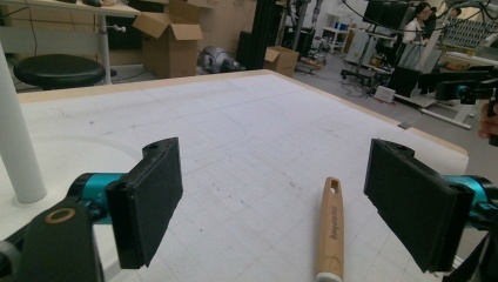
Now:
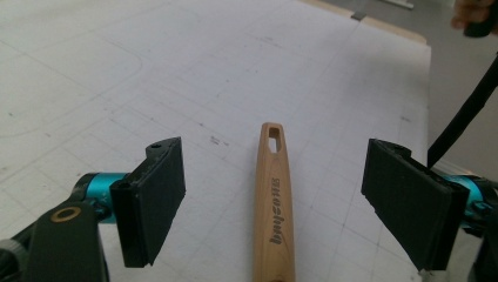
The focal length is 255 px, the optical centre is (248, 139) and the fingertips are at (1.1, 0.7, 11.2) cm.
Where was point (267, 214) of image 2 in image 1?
[329, 223]
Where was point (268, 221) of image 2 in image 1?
[329, 226]
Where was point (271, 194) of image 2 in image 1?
[332, 214]
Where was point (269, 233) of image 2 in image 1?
[329, 232]
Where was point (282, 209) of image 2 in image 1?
[338, 223]
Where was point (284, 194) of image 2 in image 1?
[340, 216]
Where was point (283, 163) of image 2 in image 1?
[340, 200]
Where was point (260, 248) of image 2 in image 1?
[322, 241]
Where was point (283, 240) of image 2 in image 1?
[338, 239]
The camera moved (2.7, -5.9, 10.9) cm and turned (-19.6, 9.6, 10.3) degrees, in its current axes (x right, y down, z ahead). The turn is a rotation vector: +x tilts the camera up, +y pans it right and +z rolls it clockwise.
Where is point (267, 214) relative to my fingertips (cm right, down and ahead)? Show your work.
In image 1: (329, 223)
Lens distortion: small
Corrected for the turn = (329, 223) rotated by (19.6, -9.6, -10.3) degrees = (286, 121)
Shift in y = 121 - 214 = -93 px
Pixels from centre = 121 - 139 = -18 px
Depth = (focal length * move down - pixels from centre * move ahead) / shift = (255 * (-5.9) - (-18) * 10.9) / (-93) = (-1504.5 - (-196.2)) / (-93) = -1308.3 / (-93) = 14.1 cm
Right of the camera = (x - centre x) * depth / focal length = (267 - 248) * 14.1 / 255 = 1.1 cm
Down from the camera = (y - centre y) * depth / focal length = (214 - 139) * 14.1 / 255 = 4.1 cm
From the fingertips = (right, down, depth) - fingertips = (1.1, 4.1, 14.1) - (1.1, 0.7, 11.2) = (0.0, 3.4, 2.9) cm
Would the fingertips close on that exact spot? no
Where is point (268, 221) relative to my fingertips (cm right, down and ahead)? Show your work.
In image 1: (329, 226)
Lens distortion: small
Corrected for the turn = (329, 226) rotated by (19.6, -9.6, -10.3) degrees = (287, 124)
Shift in y = 124 - 221 = -97 px
Pixels from centre = 124 - 139 = -15 px
Depth = (focal length * move down - pixels from centre * move ahead) / shift = (255 * (-5.9) - (-15) * 10.9) / (-97) = (-1504.5 - (-163.5)) / (-97) = -1341 / (-97) = 13.8 cm
Right of the camera = (x - centre x) * depth / focal length = (268 - 248) * 13.8 / 255 = 1.1 cm
Down from the camera = (y - centre y) * depth / focal length = (221 - 139) * 13.8 / 255 = 4.4 cm
From the fingertips = (right, down, depth) - fingertips = (1.1, 4.4, 13.8) - (1.1, 0.7, 11.2) = (0.0, 3.7, 2.6) cm
Would the fingertips close on that exact spot? no
